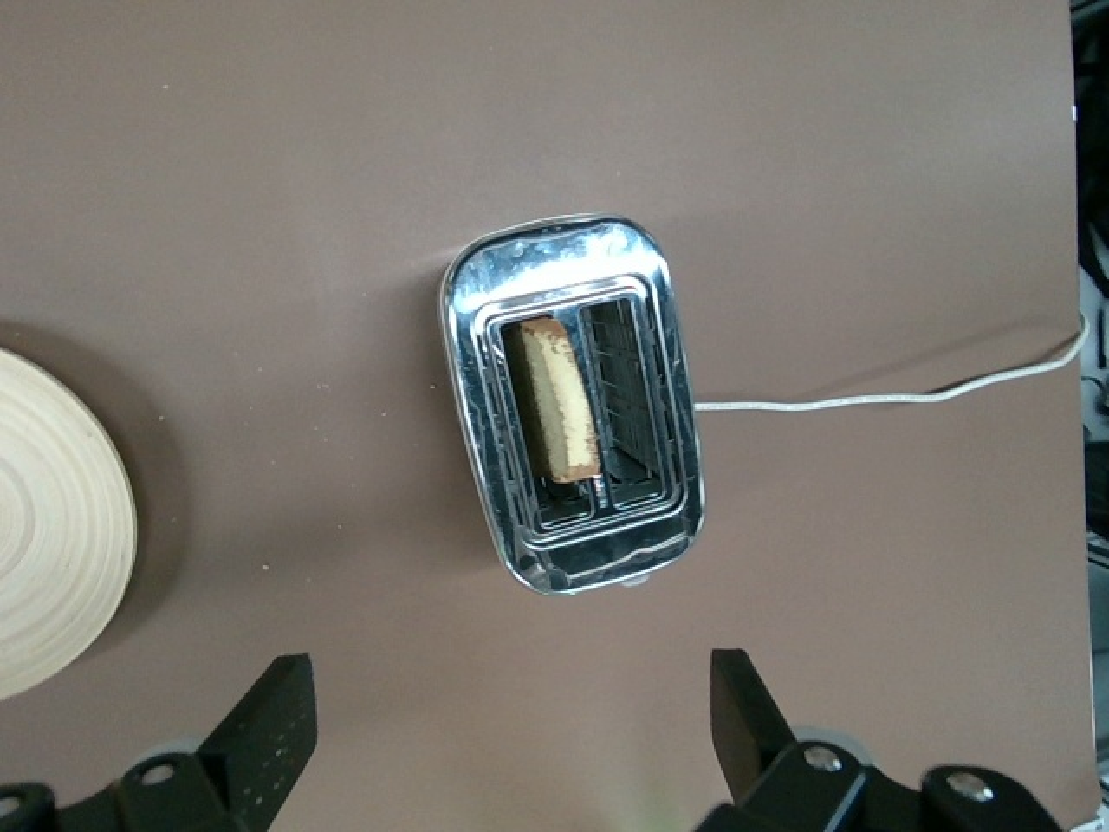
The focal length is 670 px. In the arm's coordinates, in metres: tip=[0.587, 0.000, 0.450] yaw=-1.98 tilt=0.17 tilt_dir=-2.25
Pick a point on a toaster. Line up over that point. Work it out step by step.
Toaster: at (577, 408)
Going straight down, the gripper lands at: (467, 445)
Offset right in the image ≈ 0.063 m
Offset up in the image ≈ 0.027 m
Image right, in the arm's axes = (cos(yaw), sin(yaw)) = (cos(-1.98), sin(-1.98)) = (-0.398, -0.917)
Image up, in the arm's axes = (-sin(yaw), cos(yaw)) = (0.917, -0.398)
Move = offset right × image right + offset up × image up = 0.063 × (-0.398, -0.917) + 0.027 × (0.917, -0.398) = (0.000, -0.069) m
Goal = tip + move = (0.587, 0.000) + (0.000, -0.069) = (0.587, -0.069) m
Distance to move = √(0.000² + (-0.069)²) = 0.069 m
Lined up before the move (within 0.02 m)? 0.069 ≥ 0.02, so no
